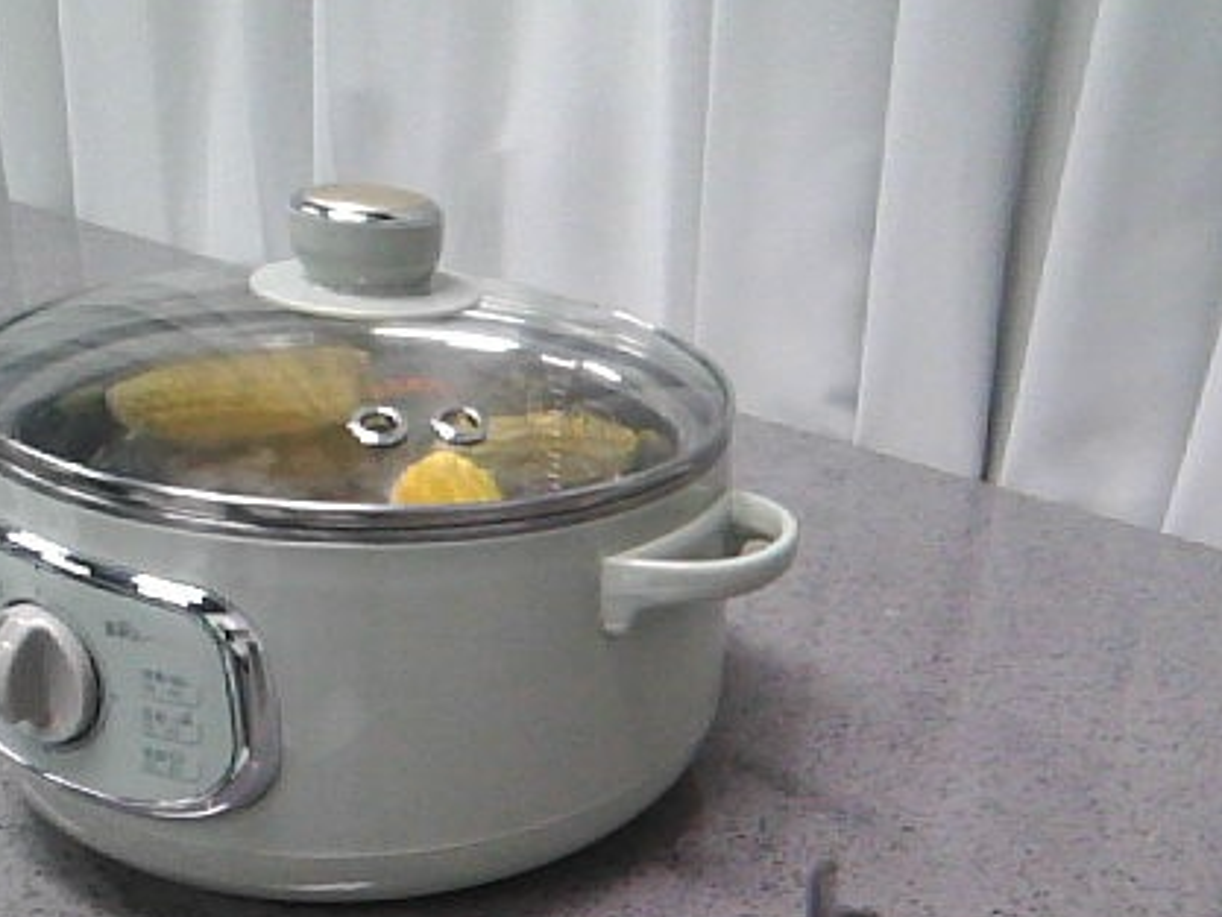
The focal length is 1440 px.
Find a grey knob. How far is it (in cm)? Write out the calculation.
Location: (361, 235)
Opposite edges: (291, 240), (441, 240)
Size in the image = 441 - 291 = 150 px
True size ~ 4.5 cm
Distance from the camera = focal length * true size / size in the image = 1440 * 4.5 / 150 = 43.2 cm
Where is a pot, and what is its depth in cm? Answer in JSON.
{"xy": [350, 549], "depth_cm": 37.2}
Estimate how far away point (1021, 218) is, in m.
0.796
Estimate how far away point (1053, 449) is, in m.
0.825
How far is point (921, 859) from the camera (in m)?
0.505
